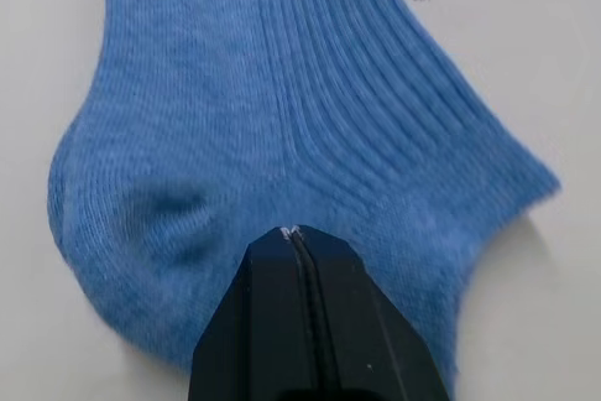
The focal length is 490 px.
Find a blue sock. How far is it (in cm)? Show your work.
Position in the image: (270, 92)
Endpoints: (74, 120), (522, 148)
Apparent span = √((522 − 74)² + (148 − 120)²) = 449 px
Actual span ≈ 9.8 cm
Depth = focal length × actual span ÷ apparent span = 490 × 9.8 ÷ 449 = 10.7 cm
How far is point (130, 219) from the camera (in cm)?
9.4
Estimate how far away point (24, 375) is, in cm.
9.8
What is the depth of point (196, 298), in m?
0.09
